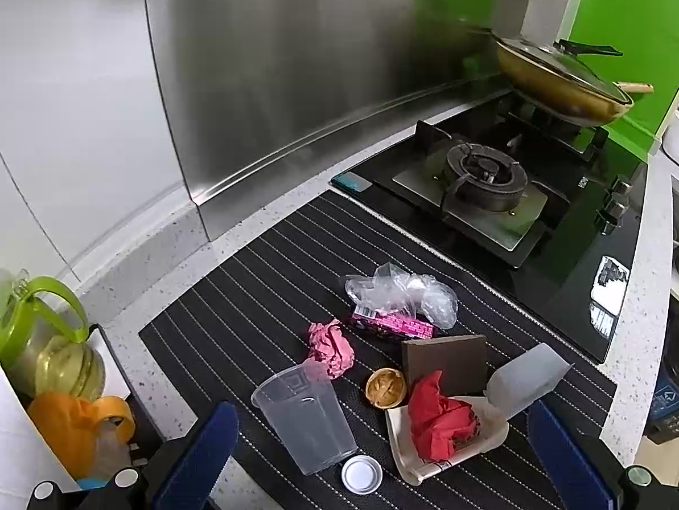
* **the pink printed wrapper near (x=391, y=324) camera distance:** 30.9 cm.
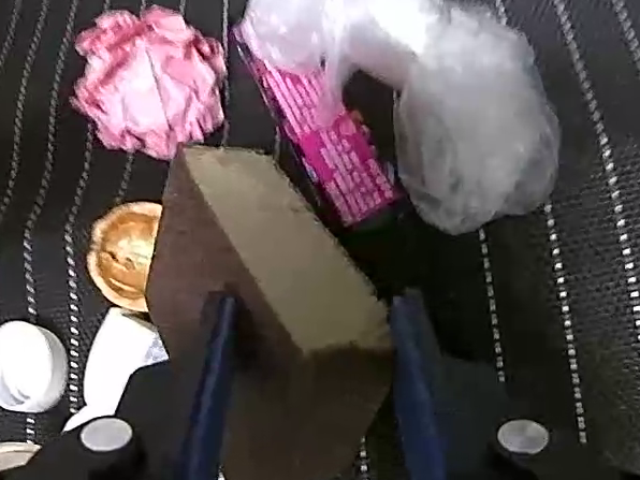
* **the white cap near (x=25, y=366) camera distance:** 21.1 cm.
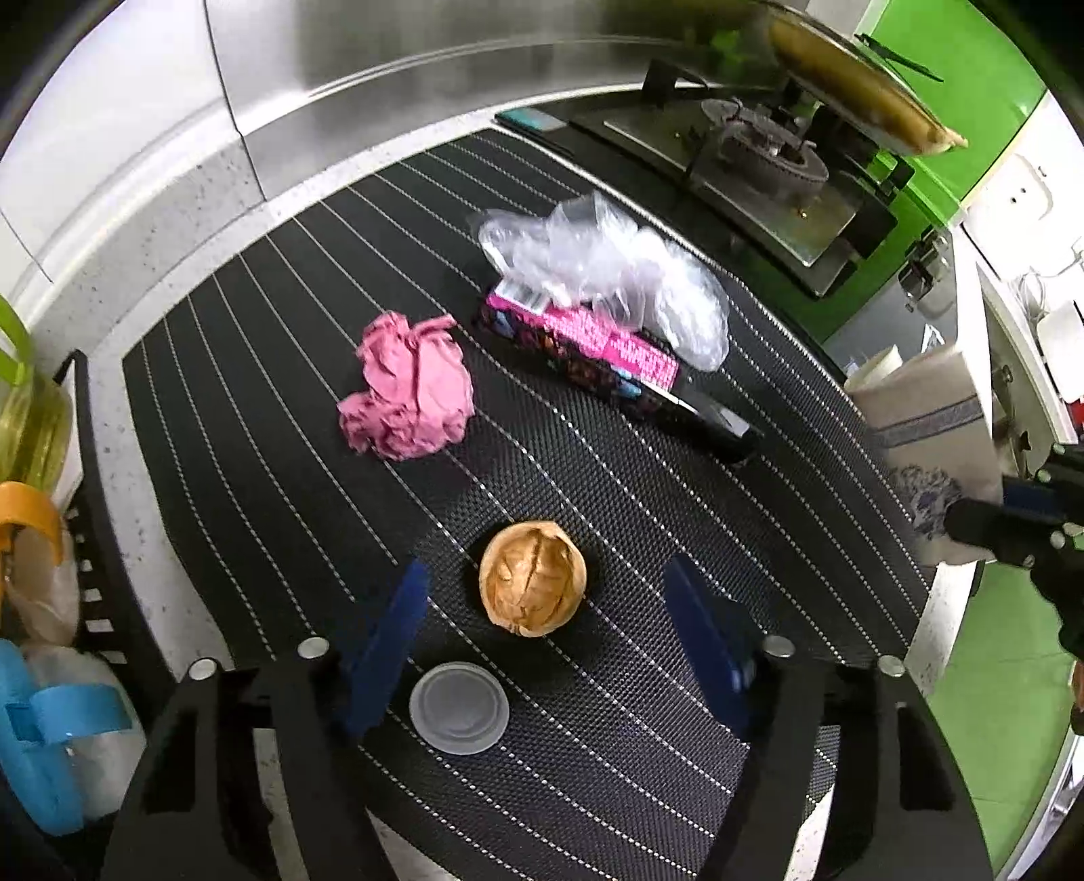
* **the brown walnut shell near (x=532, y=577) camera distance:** 13.6 cm.
